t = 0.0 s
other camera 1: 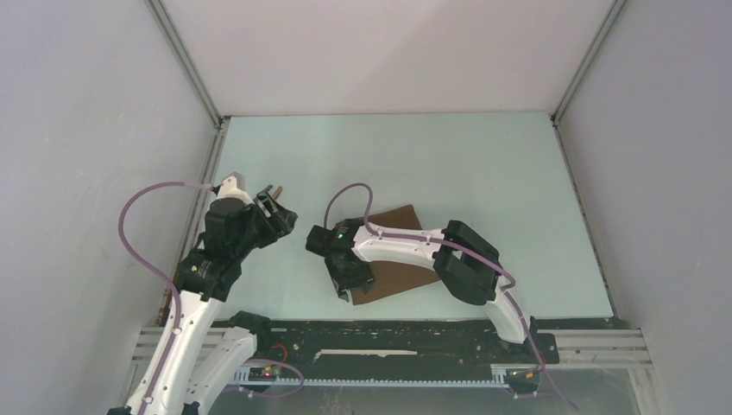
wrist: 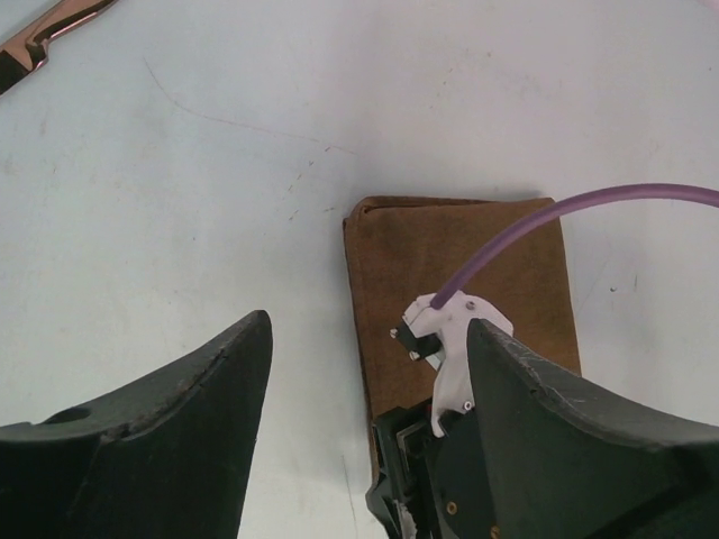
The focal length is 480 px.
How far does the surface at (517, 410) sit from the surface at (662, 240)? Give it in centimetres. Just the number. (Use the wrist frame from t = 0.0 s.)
61
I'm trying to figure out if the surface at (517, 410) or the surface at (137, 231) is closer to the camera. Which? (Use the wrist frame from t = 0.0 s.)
surface at (517, 410)
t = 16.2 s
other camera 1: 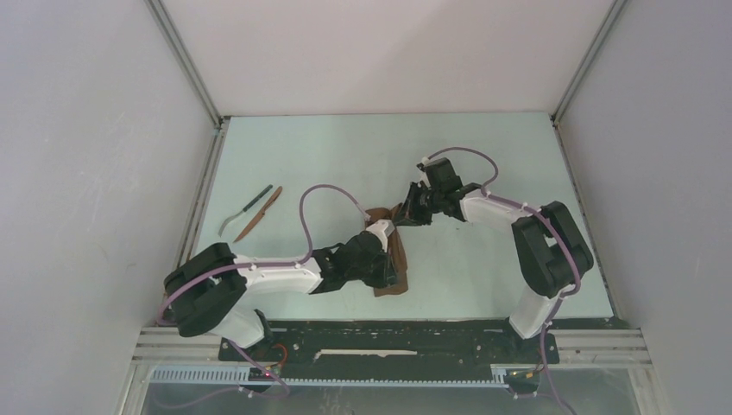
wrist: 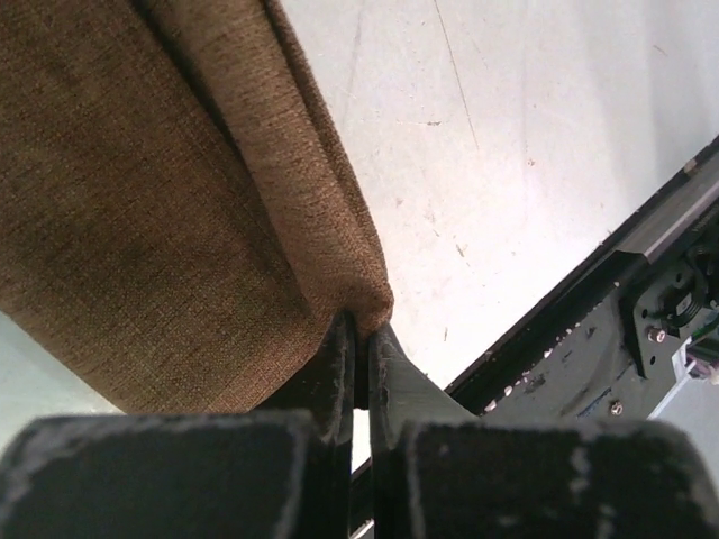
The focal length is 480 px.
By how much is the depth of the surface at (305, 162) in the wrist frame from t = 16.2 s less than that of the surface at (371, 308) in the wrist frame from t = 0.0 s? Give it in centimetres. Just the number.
25
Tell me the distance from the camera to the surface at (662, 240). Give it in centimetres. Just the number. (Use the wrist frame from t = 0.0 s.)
60
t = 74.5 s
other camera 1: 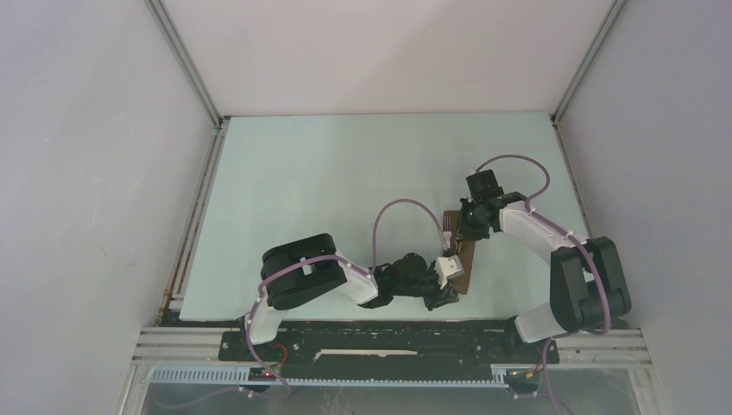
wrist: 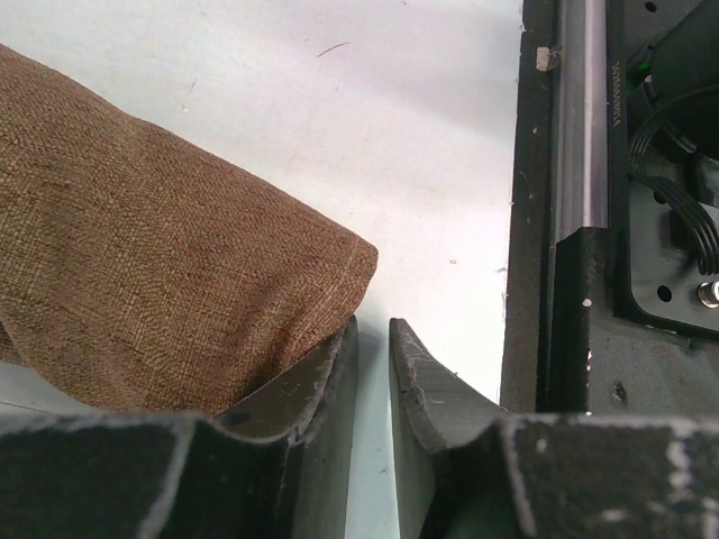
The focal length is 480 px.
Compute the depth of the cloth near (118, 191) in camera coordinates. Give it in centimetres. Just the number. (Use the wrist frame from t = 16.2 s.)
14
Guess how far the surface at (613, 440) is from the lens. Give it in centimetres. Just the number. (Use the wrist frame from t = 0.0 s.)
6
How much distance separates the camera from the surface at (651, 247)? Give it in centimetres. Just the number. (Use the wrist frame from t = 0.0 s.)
59
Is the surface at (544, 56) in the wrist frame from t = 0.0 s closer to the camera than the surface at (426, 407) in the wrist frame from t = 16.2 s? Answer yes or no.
No
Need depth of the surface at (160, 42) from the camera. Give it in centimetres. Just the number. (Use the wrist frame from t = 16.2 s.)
14
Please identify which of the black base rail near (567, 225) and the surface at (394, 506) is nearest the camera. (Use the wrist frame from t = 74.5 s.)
surface at (394, 506)
